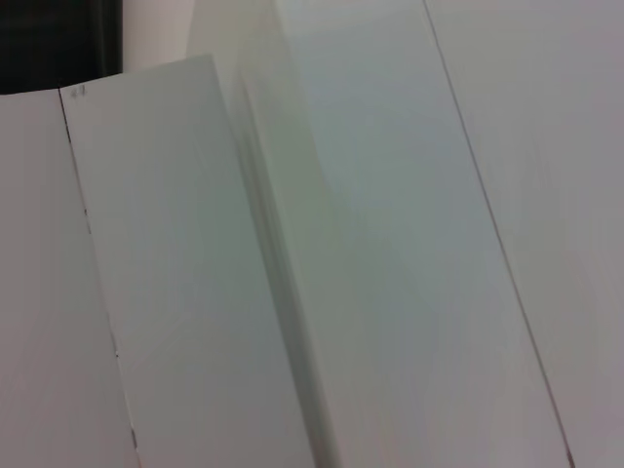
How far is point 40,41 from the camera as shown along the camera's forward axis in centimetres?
344.3

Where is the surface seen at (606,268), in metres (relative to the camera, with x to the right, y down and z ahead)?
(0.224, 0.025, 0.464)

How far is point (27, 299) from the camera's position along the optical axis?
1.220 meters

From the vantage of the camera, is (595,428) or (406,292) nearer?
(595,428)

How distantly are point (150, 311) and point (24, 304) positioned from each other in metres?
0.247

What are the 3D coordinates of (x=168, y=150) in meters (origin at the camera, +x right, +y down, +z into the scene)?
(-0.334, -0.190, 1.317)

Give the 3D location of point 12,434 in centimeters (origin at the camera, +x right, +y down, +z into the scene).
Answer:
(-60.2, 39.0, 117.0)

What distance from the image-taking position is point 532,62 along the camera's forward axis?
49.0cm

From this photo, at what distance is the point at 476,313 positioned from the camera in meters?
0.631

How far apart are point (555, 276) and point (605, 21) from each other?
0.209 metres

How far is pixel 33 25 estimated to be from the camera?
3435 millimetres

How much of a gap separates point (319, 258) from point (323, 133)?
0.238 metres

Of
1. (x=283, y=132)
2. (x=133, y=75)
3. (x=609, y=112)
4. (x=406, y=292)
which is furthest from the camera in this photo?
(x=133, y=75)

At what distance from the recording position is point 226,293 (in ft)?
4.236

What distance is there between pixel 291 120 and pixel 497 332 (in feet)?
1.859

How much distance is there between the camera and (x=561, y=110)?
473mm

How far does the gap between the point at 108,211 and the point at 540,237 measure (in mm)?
1002

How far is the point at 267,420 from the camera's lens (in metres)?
1.265

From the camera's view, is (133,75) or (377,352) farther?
(133,75)

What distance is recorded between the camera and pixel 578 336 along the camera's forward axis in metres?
0.505

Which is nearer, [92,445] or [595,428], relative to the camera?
[595,428]

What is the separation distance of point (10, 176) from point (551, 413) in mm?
1147

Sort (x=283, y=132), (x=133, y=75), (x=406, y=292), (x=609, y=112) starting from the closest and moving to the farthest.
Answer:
(x=609, y=112) → (x=406, y=292) → (x=283, y=132) → (x=133, y=75)
